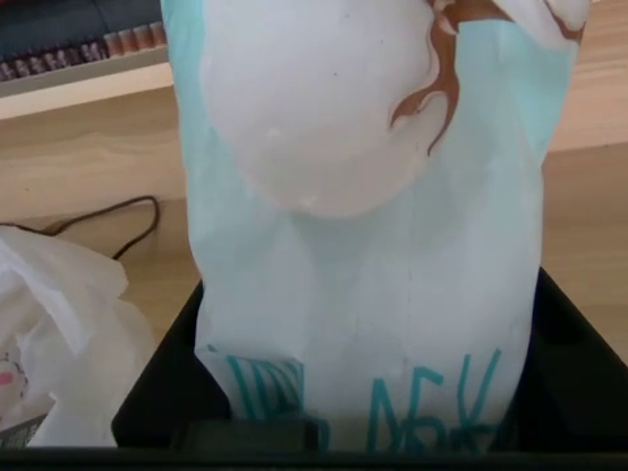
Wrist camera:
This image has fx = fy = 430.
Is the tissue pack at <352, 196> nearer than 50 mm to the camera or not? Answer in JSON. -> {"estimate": false}
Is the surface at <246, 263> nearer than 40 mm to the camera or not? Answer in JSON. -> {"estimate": false}
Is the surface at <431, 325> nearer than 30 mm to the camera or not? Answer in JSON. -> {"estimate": false}
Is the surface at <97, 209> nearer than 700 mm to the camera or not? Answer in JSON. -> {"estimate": true}
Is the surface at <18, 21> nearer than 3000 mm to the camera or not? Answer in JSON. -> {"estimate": true}
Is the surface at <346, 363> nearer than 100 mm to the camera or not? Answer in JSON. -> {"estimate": true}
